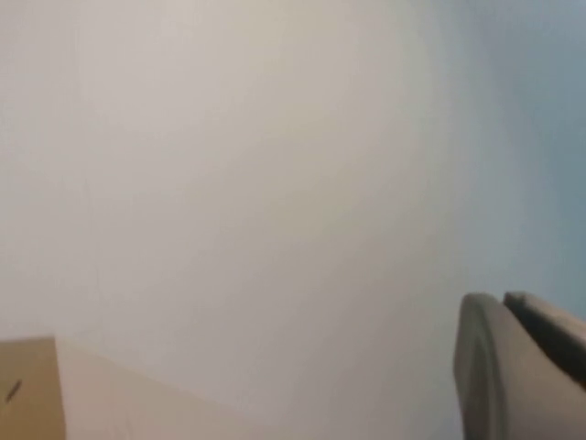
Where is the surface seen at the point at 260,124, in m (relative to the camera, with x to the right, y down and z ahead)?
(-0.030, -0.123, 0.666)

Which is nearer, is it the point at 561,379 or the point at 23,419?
the point at 561,379

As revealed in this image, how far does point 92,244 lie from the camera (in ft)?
2.179

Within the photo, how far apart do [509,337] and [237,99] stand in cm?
59.6

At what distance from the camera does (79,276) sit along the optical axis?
675mm

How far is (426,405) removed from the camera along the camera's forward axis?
79.7 centimetres

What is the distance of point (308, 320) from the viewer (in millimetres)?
734

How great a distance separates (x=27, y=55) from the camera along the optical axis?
23.46 inches

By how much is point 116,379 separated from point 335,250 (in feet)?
1.097

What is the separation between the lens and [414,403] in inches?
31.20

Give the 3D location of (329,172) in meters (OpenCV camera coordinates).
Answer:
(0.055, -0.068, 0.697)

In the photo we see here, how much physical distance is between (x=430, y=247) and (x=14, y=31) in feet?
1.822

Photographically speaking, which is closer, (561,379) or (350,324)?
(561,379)

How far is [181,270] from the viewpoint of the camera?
69.3cm

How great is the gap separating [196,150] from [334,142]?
0.171 meters

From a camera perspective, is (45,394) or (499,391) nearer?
(499,391)

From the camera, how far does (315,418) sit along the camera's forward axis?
764 millimetres

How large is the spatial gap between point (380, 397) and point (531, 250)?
291 mm

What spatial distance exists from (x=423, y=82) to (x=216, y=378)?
0.464 m

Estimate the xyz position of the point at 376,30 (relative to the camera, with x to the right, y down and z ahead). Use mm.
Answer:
(108, -232, 660)

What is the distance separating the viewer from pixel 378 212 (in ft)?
2.360
